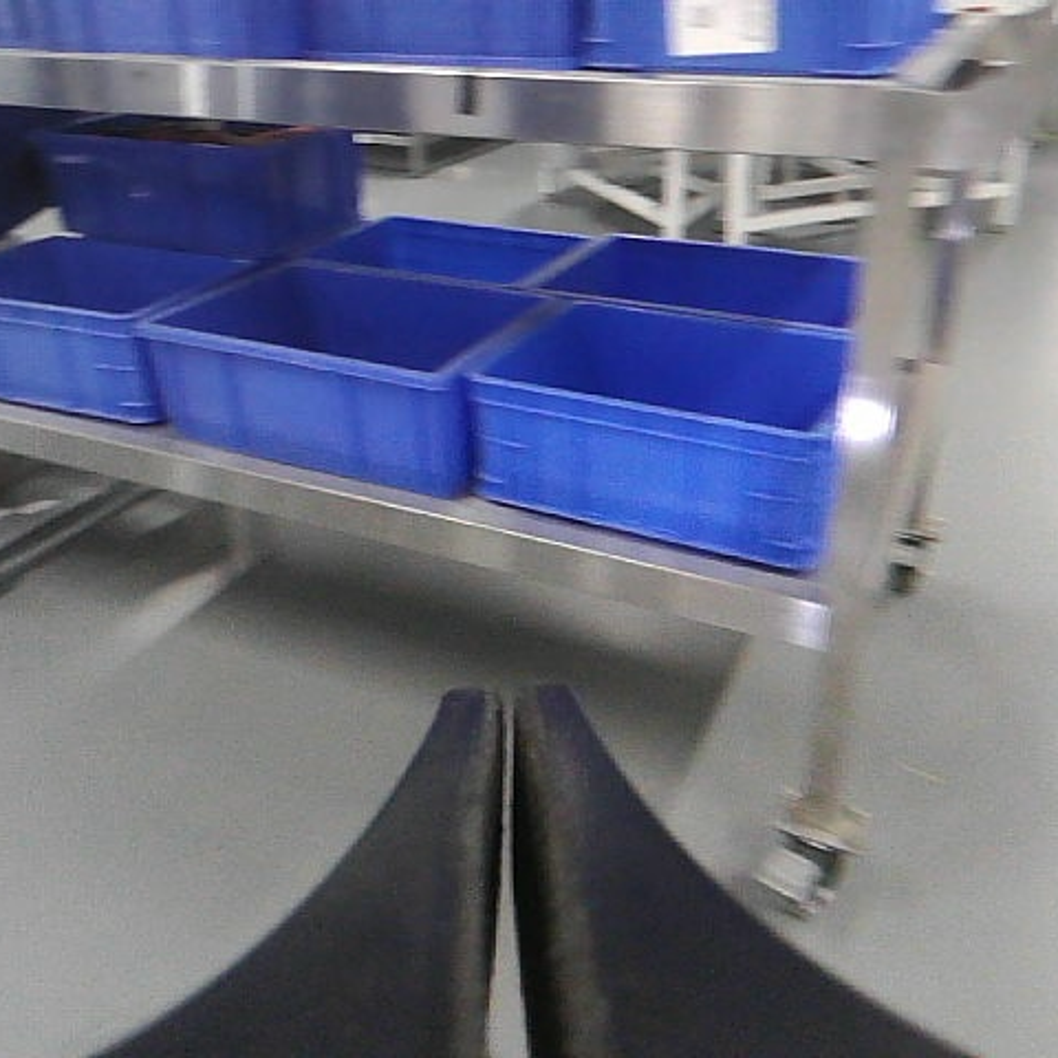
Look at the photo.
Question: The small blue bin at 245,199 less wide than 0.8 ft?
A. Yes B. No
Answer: A. Yes

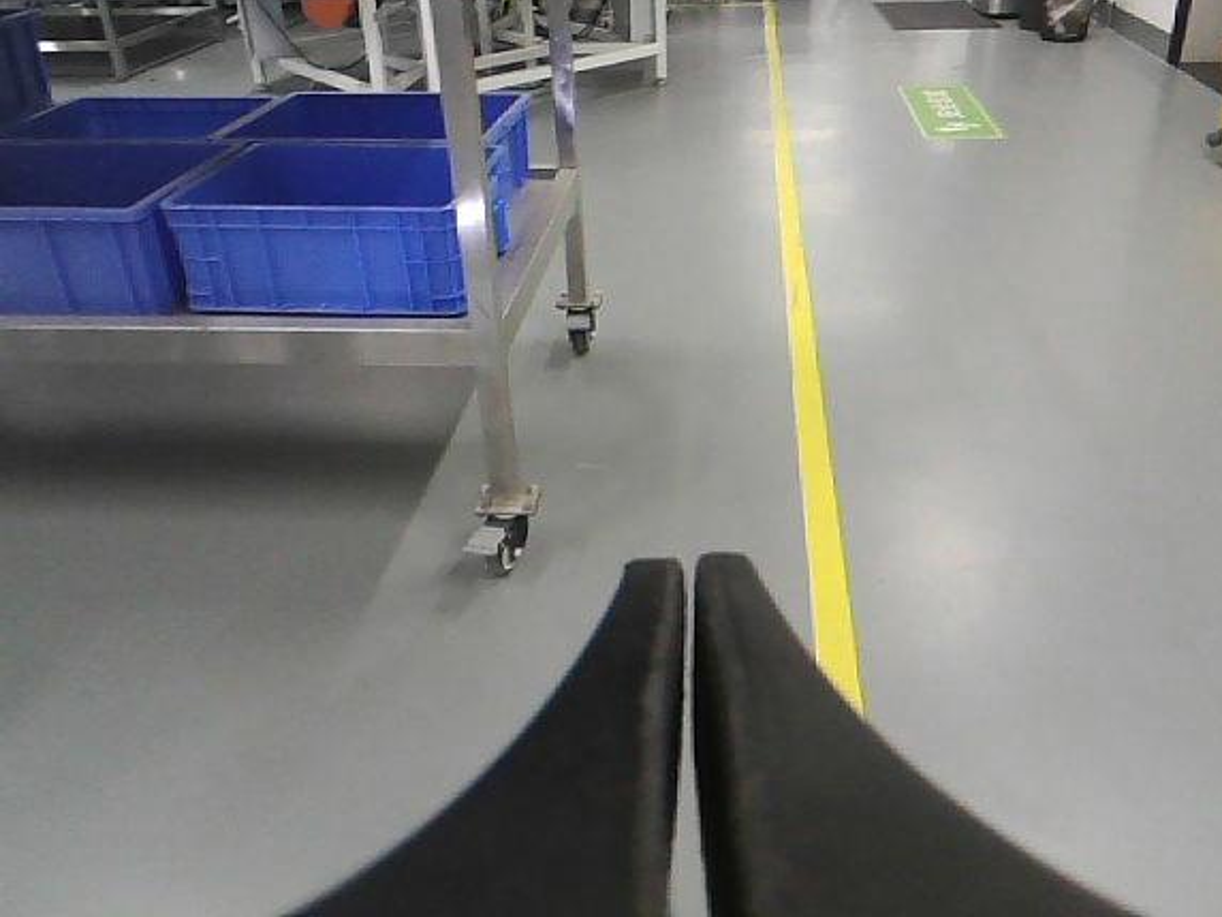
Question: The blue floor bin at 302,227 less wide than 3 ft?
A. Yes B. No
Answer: A. Yes

